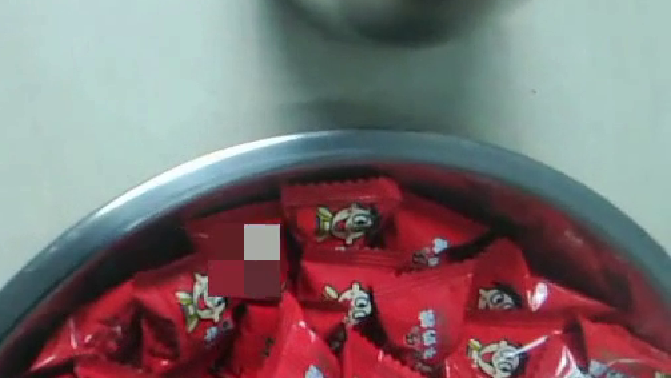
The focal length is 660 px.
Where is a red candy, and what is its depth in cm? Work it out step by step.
Pixel: (343, 213)
Endpoints: (287, 219), (392, 210)
Apparent size = √((392 − 287)² + (219 − 210)²) = 105 px
Physical size ≈ 2.6 cm
Distance from the camera = focal length × physical size / apparent size = 660 × 2.6 / 105 = 16.3 cm
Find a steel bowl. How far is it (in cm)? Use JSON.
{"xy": [574, 235], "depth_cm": 17.2}
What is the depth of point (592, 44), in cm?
20.2
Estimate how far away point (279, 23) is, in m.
0.18
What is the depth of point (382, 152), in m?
0.15
